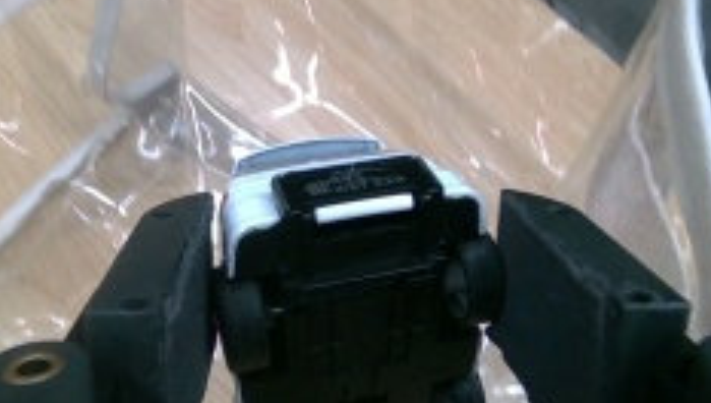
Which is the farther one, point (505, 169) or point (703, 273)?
point (505, 169)

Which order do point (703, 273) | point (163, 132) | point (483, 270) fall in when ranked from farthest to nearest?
1. point (163, 132)
2. point (703, 273)
3. point (483, 270)

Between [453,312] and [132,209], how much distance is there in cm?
24.1

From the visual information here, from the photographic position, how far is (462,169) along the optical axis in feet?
1.16

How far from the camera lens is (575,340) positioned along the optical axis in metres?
0.08

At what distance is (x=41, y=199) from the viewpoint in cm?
29.6

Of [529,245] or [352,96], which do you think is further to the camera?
[352,96]

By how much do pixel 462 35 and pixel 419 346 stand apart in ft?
1.09

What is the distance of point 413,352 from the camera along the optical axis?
0.318 ft

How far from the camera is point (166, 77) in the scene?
0.33 metres

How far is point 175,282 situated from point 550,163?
1.056 feet

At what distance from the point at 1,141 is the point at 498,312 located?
11.34 inches

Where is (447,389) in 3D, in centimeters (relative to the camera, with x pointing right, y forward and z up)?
(1.4, 10.3, -2.9)

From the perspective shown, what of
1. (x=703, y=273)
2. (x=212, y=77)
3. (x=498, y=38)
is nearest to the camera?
(x=703, y=273)

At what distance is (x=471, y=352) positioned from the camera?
101 millimetres

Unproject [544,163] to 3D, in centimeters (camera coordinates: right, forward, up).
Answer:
(10.2, 36.8, 2.1)

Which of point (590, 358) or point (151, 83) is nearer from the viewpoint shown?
point (590, 358)

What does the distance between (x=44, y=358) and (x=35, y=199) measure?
0.26m

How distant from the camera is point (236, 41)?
36.6cm

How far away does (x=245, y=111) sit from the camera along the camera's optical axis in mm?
344

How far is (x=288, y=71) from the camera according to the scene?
1.189ft

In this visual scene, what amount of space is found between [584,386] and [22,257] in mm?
270

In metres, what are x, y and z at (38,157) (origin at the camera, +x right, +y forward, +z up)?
(-0.153, 0.307, 0.021)
